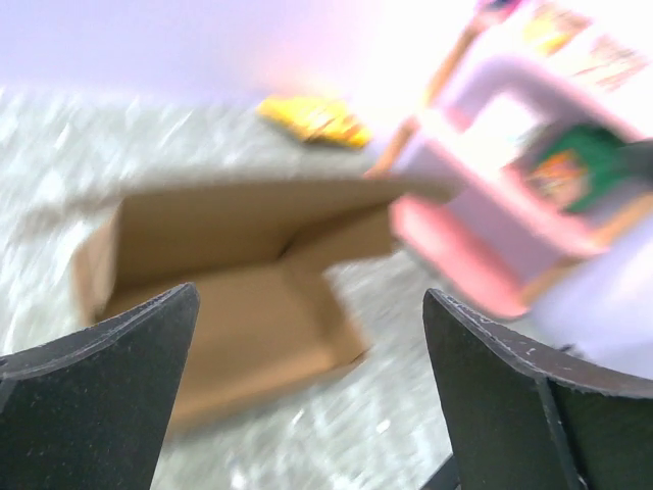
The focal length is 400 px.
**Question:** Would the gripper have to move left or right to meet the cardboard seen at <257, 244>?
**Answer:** left

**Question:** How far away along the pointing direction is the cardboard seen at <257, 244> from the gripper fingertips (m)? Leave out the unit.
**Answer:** 0.237

